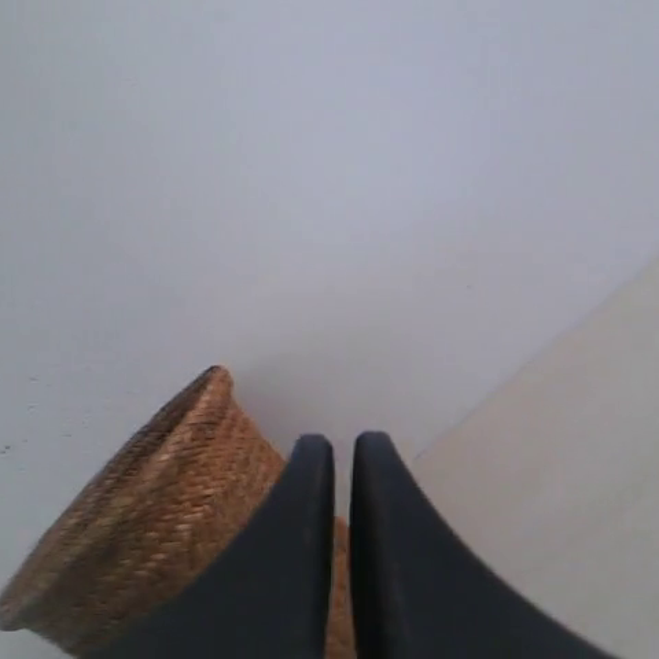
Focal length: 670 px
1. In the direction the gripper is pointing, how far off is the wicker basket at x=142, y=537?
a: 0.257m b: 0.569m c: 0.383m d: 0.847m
a: 0.257m
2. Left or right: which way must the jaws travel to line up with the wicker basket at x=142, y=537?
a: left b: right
a: left
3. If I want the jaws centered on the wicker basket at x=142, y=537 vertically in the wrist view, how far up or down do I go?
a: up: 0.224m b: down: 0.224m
b: down: 0.224m
